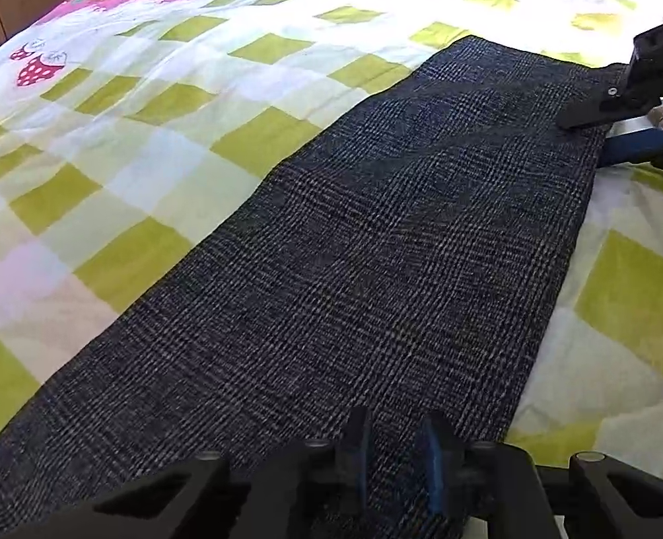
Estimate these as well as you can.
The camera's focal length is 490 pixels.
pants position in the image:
(363, 270)
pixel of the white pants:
Not visible.
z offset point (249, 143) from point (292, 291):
80 mm.
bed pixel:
(139, 125)
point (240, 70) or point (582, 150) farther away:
Point (240, 70).
